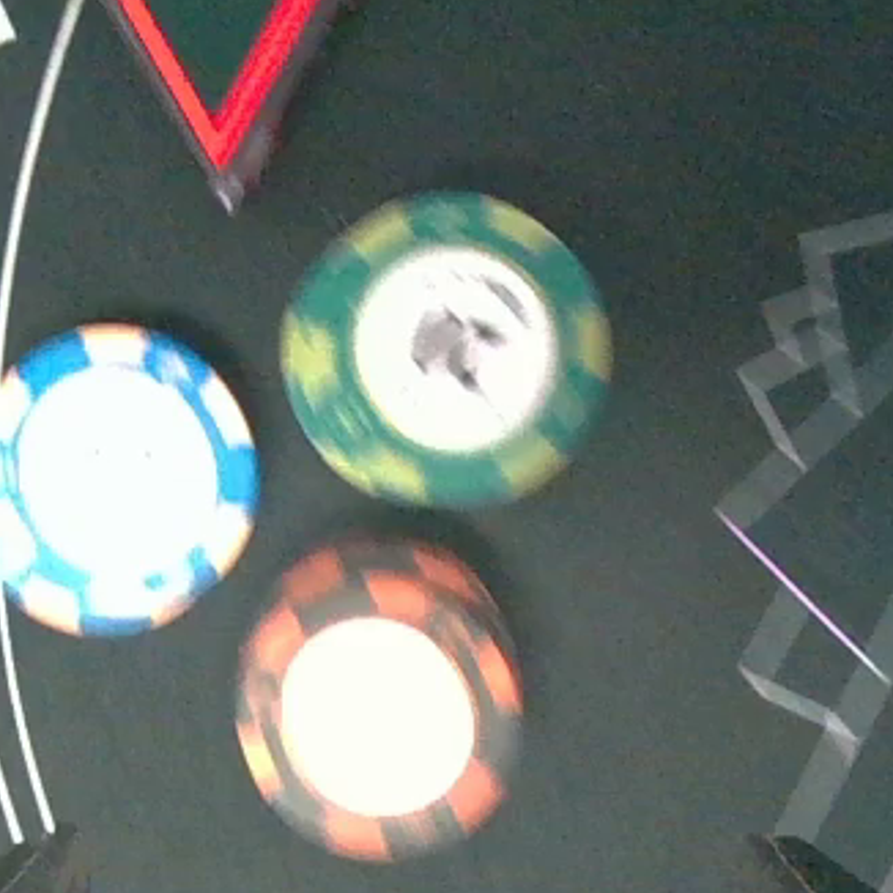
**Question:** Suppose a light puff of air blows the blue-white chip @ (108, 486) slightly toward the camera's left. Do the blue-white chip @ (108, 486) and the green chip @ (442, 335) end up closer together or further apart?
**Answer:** further apart

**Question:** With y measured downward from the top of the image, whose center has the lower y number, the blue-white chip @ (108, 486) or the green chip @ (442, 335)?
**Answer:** the green chip

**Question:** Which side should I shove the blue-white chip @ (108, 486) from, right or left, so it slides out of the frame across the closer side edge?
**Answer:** right

